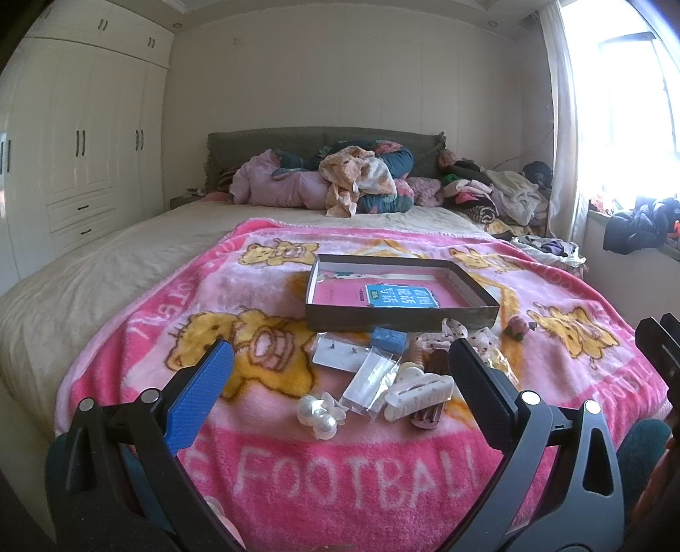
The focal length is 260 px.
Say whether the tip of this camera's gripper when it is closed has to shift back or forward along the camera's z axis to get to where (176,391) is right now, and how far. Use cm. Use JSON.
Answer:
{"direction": "back", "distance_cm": 6.3}

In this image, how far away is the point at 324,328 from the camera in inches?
14.00

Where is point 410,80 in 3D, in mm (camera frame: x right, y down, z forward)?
(673, -1799, 1937)

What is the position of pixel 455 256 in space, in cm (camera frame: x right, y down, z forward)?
(33.9, -4.0, 71.0)

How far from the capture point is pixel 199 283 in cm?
45.4

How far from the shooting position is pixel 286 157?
1.938 meters

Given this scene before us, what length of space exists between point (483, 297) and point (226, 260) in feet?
1.827

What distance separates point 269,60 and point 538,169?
2703 mm

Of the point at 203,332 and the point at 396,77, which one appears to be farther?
the point at 396,77

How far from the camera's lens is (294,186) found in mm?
1411

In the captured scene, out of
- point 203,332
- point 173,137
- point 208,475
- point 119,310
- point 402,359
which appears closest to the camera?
point 208,475

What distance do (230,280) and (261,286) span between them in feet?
0.225

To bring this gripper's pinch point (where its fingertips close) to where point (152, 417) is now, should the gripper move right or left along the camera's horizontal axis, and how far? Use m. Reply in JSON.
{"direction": "left", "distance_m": 0.054}

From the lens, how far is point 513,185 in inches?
62.84

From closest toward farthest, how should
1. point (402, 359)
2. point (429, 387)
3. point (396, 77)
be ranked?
point (429, 387)
point (402, 359)
point (396, 77)

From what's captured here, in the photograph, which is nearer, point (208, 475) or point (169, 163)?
point (208, 475)

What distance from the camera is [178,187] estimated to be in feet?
7.788

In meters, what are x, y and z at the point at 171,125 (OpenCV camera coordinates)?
(-1.854, -1.589, 2.114)

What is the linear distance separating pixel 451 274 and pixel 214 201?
1738 mm

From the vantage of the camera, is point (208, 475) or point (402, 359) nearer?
point (208, 475)

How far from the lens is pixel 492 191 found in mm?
1640

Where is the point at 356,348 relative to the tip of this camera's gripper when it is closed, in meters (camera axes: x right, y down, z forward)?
(0.021, 0.059, 0.173)

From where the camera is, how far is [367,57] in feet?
6.139

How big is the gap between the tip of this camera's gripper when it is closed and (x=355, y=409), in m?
0.148

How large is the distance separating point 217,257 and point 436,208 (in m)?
1.545

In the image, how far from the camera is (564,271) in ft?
1.697

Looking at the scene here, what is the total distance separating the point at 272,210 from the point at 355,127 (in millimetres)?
1332
